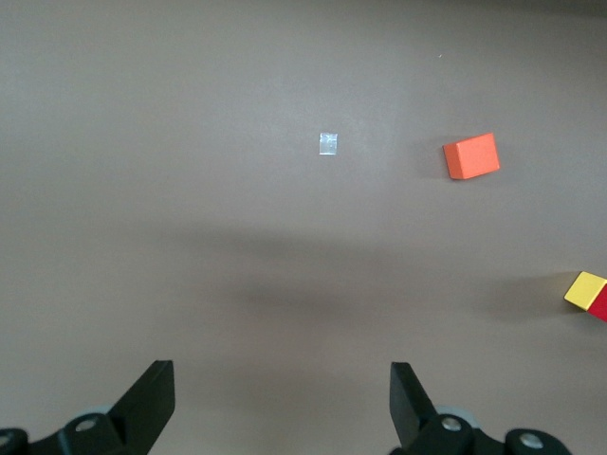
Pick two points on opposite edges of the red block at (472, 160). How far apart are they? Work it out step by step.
Physical size ~ 5.1 cm
Opposite edges: (467, 138), (477, 176)
Apparent size = sqrt((477 - 467)**2 + (176 - 138)**2) = 39 px
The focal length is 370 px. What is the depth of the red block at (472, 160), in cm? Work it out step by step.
Depth = focal length * physical size / apparent size = 370 * 5.1 / 39 = 48.4 cm
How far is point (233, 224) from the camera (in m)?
0.539
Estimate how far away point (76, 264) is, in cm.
55.0
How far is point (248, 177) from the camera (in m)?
0.528
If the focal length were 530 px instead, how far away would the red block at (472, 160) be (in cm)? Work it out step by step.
Depth = focal length * physical size / apparent size = 530 * 5.1 / 39 = 69.3 cm
